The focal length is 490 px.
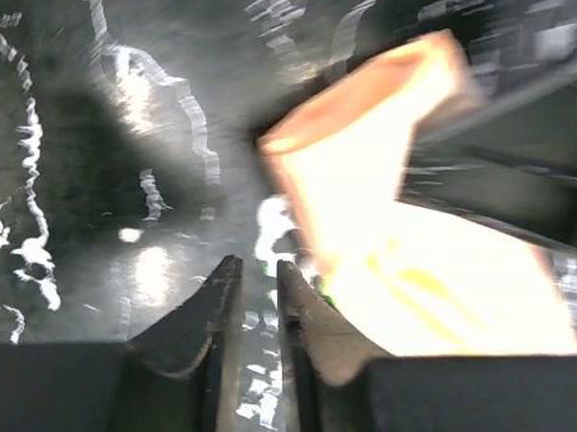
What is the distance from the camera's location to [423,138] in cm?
17.9

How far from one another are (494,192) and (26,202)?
158 mm

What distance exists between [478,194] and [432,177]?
17 millimetres

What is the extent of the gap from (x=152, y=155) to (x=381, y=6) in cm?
10.2

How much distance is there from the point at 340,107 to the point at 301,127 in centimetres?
1.5

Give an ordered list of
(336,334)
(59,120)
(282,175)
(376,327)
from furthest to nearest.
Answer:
(376,327) > (282,175) > (59,120) > (336,334)

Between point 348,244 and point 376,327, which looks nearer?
point 348,244

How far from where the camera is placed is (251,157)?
17.8cm

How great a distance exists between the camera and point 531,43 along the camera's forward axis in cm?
22.0

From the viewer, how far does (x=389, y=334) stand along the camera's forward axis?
219 mm

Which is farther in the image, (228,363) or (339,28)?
(339,28)

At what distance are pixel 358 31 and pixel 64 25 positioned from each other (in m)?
0.102

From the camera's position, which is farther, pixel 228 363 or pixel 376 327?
pixel 376 327

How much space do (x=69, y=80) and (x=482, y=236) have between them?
17.7cm

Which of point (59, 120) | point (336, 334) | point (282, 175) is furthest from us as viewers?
point (282, 175)

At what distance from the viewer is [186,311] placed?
0.326 feet

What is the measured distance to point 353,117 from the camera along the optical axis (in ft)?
0.528

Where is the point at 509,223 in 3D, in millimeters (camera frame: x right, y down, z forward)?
(79, 3, 178)

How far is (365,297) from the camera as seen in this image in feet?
0.670

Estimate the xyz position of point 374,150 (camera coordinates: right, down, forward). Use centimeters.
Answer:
(2.9, -2.2, 16.5)

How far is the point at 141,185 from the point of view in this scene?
0.164 metres

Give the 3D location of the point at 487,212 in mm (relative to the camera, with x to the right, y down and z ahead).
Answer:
(72, -1, 180)

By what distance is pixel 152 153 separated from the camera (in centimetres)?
16.2
